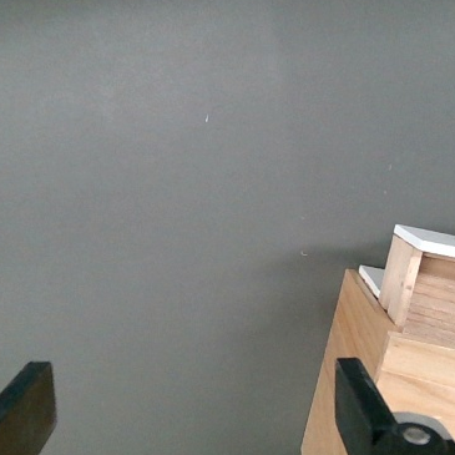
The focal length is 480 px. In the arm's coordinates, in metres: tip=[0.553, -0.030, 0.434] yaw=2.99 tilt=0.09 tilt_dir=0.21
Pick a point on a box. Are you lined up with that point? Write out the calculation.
Box: at (423, 403)
Where the gripper would land: (247, 216)
Gap right in the picture ≈ 0.154 m
Gap up in the picture ≈ -0.132 m
Picture right, in the arm's axes = (cos(yaw), sin(yaw)) = (cos(2.99), sin(2.99)) = (-0.989, 0.151)
Picture up, in the arm's axes = (-sin(yaw), cos(yaw)) = (-0.151, -0.989)
Move = gap right × picture right + gap up × picture up = 0.154 × (-0.989, 0.151) + (-0.132) × (-0.151, -0.989) = (-0.132, 0.154) m
New position = tip + move = (0.553, -0.030) + (-0.132, 0.154) = (0.421, 0.124) m
Distance to move = √((-0.132)² + 0.154²) = 0.203 m
Lined up (within 0.02 m)? 0.203 ≥ 0.02, so no
